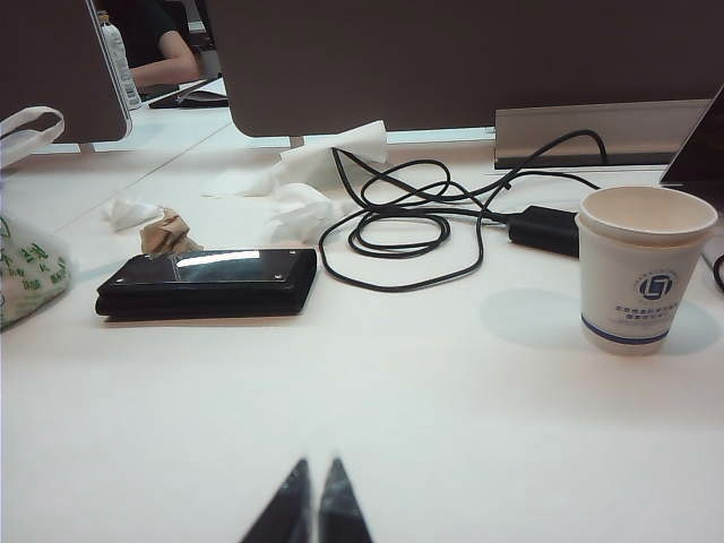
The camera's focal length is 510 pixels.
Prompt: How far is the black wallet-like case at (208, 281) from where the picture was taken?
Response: Approximately 0.428 m.

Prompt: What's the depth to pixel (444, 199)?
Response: Approximately 0.593 m.

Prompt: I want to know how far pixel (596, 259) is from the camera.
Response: Approximately 0.320 m.

